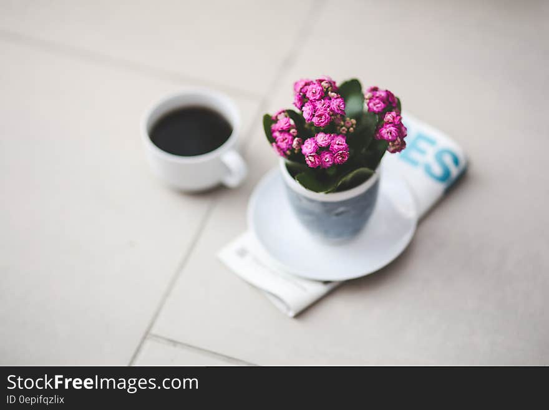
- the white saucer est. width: 15.0 centimetres.
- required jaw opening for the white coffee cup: 9.4 centimetres.
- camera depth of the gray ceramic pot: 68.6 centimetres.
